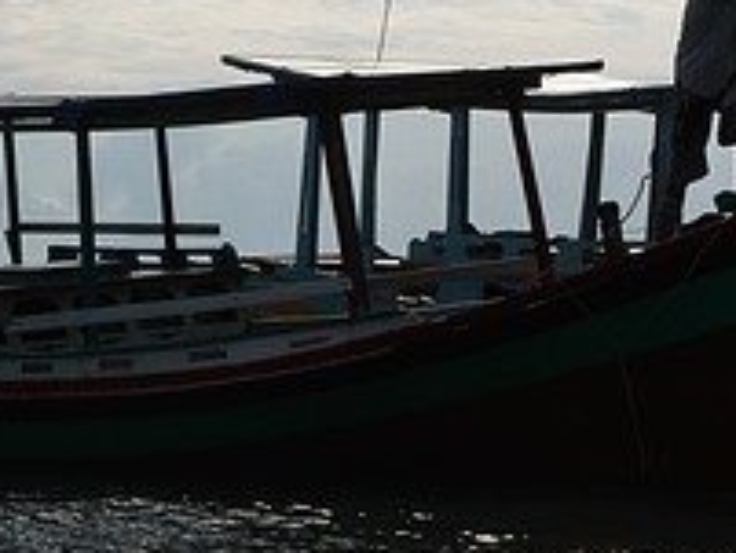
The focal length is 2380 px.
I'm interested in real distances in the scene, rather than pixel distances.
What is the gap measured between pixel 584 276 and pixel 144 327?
14.9 feet

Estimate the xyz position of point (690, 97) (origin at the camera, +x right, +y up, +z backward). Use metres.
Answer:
(2.08, 1.16, -15.61)

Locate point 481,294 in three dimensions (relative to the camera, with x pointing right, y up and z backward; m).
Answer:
(0.96, -0.15, -20.35)

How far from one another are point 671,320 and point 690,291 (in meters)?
0.24

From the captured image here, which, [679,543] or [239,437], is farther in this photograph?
[239,437]

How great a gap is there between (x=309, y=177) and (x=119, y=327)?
85.0 inches

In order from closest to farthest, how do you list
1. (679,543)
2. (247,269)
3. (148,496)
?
(679,543) → (148,496) → (247,269)

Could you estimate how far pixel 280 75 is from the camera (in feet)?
60.0

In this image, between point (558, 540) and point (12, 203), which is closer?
point (558, 540)

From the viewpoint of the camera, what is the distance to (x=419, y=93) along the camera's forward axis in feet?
56.8

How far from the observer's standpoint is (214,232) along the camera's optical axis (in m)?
20.8

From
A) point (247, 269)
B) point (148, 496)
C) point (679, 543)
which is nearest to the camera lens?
point (679, 543)

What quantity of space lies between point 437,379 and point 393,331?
1.47ft

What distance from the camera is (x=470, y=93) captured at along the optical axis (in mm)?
17294

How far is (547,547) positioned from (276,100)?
498 cm

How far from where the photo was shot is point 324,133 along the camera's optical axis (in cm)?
1728

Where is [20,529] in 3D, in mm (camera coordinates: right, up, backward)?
(-2264, -1648, -15441)

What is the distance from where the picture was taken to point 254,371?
17130 mm

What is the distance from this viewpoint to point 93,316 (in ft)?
59.4

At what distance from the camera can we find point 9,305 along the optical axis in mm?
19321

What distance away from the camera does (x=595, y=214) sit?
2329 centimetres

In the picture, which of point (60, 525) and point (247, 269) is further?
point (247, 269)

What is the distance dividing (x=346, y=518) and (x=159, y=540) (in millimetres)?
1495
